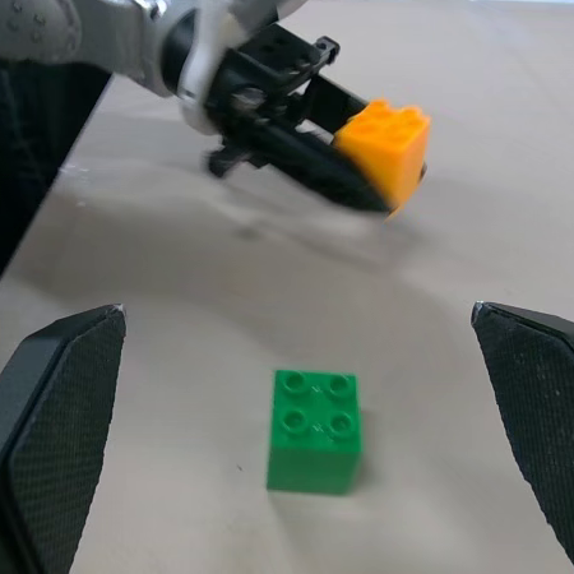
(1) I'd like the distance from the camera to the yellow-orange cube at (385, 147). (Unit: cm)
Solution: 23.1 cm from the camera.
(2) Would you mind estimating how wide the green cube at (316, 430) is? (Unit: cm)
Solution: It measures about 3.1 cm.
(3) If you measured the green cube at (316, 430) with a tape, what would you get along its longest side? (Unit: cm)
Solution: close to 4.8 cm
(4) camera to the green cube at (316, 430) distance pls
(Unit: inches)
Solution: Looks like 6.8 in.
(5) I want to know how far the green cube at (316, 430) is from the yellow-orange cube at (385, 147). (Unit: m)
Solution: Close to 0.132 m.
